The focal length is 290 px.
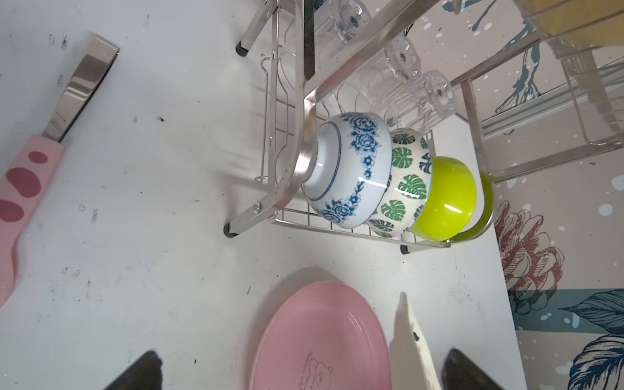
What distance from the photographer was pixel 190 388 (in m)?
0.255

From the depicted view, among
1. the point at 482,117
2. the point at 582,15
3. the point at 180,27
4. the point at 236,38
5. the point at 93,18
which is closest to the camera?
the point at 582,15

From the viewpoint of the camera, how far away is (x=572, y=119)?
0.732 meters

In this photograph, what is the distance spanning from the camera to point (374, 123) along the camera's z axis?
10.82 inches

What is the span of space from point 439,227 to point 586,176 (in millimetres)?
565

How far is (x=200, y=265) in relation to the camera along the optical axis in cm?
28.6

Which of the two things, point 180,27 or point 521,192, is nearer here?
point 180,27

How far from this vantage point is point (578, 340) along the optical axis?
0.649 m

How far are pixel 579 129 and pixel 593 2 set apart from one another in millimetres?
757

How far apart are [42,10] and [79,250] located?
20.9cm

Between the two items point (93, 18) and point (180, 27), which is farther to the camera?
point (180, 27)

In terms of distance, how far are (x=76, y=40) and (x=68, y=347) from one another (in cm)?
25.3

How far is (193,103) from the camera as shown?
326 millimetres

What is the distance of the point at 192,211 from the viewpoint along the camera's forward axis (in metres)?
0.295

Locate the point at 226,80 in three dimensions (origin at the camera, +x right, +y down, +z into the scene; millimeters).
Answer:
(-108, -135, 361)

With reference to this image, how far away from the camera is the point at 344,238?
41.9cm

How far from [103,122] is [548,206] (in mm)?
909

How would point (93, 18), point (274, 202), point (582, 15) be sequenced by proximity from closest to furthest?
point (582, 15)
point (274, 202)
point (93, 18)

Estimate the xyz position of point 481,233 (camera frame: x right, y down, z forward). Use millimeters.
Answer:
(228, 48, 402)

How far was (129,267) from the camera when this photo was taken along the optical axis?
0.249 metres

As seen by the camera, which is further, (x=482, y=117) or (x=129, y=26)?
(x=482, y=117)

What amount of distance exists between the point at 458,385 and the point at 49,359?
0.269m

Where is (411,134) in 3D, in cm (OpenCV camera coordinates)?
(10.7, -6.1, 32.0)
